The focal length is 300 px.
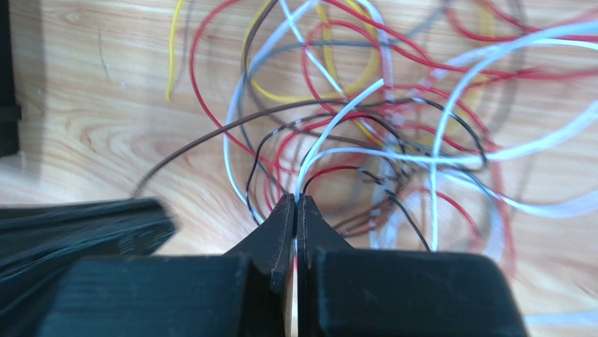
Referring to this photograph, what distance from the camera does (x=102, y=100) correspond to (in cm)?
18.2

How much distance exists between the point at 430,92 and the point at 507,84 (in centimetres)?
3.1

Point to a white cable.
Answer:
(331, 125)

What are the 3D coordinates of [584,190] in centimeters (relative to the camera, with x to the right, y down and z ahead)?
(12.8, 1.0, 13.2)

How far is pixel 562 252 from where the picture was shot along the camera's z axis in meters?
0.140

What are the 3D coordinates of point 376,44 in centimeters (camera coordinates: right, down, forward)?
(3.8, -5.7, 13.9)

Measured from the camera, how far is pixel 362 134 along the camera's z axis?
0.491 feet

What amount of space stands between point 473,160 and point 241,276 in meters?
0.140

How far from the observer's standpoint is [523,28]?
124 mm

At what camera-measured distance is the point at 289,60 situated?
0.150 meters

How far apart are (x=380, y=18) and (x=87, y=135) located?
0.611 feet

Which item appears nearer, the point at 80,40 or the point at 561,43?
the point at 561,43

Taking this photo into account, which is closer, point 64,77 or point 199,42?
point 199,42

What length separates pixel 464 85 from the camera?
0.134m

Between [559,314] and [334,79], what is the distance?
159 mm

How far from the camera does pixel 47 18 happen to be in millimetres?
178

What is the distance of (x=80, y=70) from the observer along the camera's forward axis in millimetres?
181

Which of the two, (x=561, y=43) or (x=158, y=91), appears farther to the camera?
(x=158, y=91)
